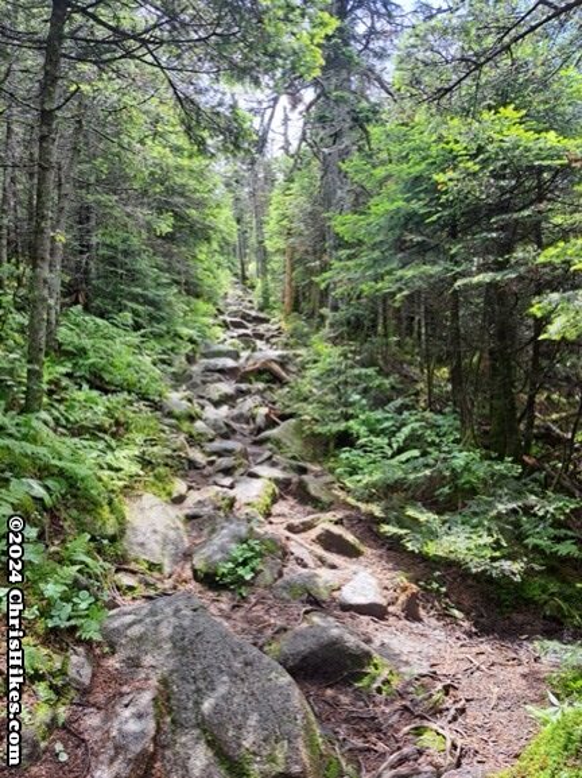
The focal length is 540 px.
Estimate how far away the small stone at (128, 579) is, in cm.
513.5
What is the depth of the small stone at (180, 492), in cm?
758.2
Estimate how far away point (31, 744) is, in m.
2.998
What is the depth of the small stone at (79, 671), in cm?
364.3
